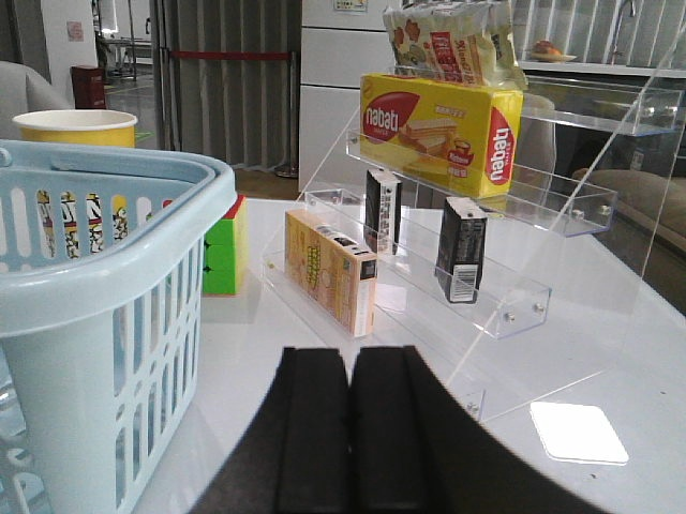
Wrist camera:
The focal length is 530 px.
what is distance of the point at (420, 163) to the camera
[1] 947mm
[2] 516mm
Answer:
[2] 516mm
how far apart the colour cube near (223, 252) and the nabati box near (440, 112)
[1] 261mm
[2] 129mm
Answer:
[1] 261mm
What's the depth to the orange carton near (329, 268)?
[1] 521mm
[2] 908mm
Answer:
[1] 521mm
please estimate depth for the nabati box near (440, 112)
[1] 481mm
[2] 983mm
Answer:
[1] 481mm
Report the depth value at the colour cube near (223, 252).
[1] 558mm
[2] 351mm
Answer:
[1] 558mm
The point at (634, 378) closer than 800mm to the lens?
[1] Yes
[2] No
Answer:
[1] Yes
